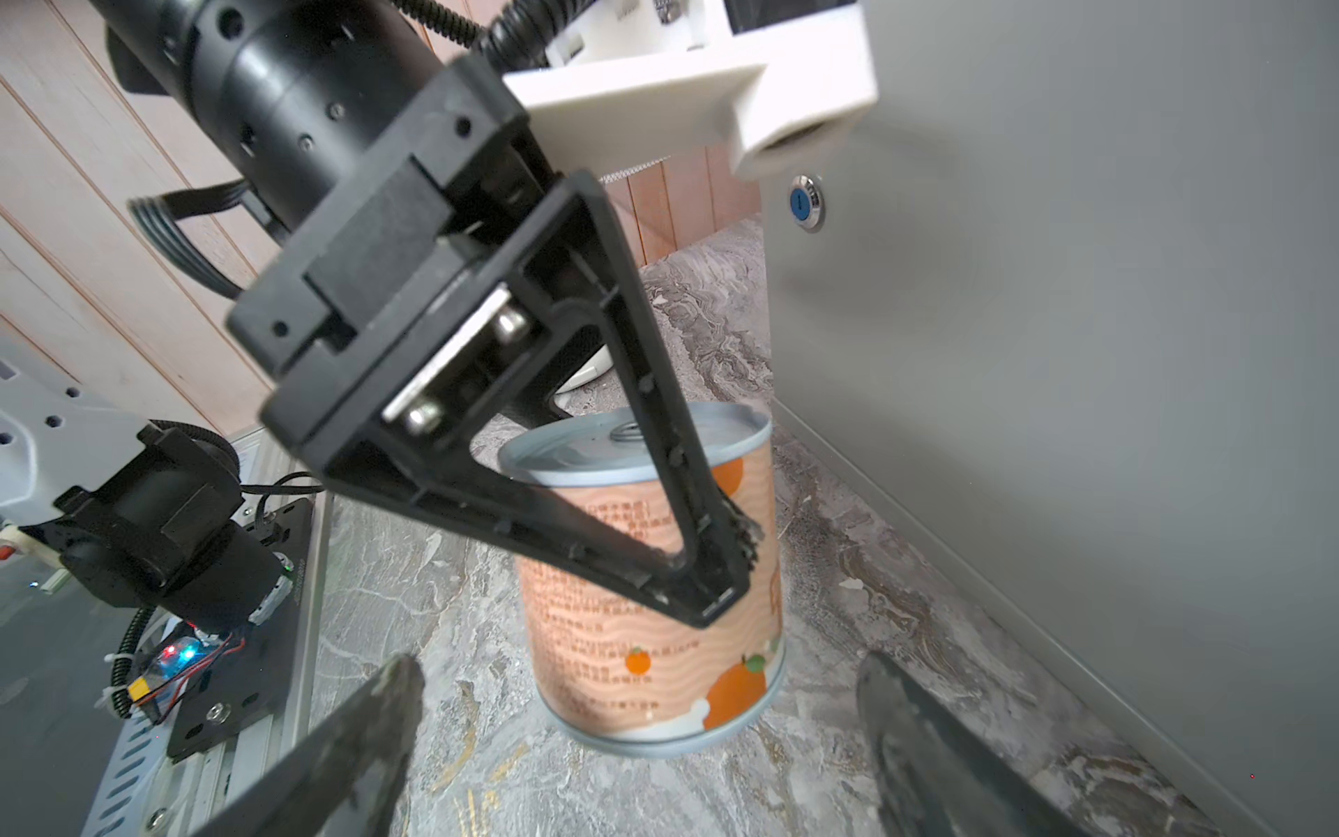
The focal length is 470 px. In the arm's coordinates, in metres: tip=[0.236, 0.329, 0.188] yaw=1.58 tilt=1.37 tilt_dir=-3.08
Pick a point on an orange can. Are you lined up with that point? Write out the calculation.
Orange can: pixel (653, 653)
Going straight down, the gripper lands at: (645, 703)
Gap right in the image ≈ 0.004 m
Gap up in the image ≈ 0.007 m
Image right, in the arm's axes = (cos(yaw), sin(yaw)) = (cos(1.58), sin(1.58)) = (-0.009, 1.000)
Image up, in the arm's axes = (-sin(yaw), cos(yaw)) = (-1.000, -0.009)
Move = gap right · image right + gap up · image up = 0.004 · (-0.009, 1.000) + 0.007 · (-1.000, -0.009) = (-0.007, 0.004) m
New position = tip + move = (0.236, 0.329) + (-0.007, 0.004) = (0.229, 0.333) m
Distance to move = √((-0.007)² + 0.004²) = 0.008 m
Lined up (within 0.02 m)? 0.008 < 0.02, so yes
